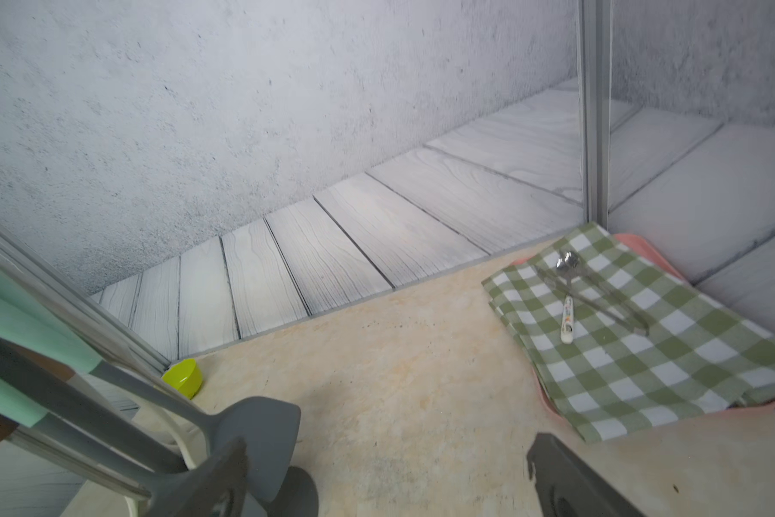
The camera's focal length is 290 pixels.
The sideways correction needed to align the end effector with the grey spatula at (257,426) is fifteen centimetres to the left.
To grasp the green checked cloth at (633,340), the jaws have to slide right.
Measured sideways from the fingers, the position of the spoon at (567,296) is twenty-six centimetres to the right.
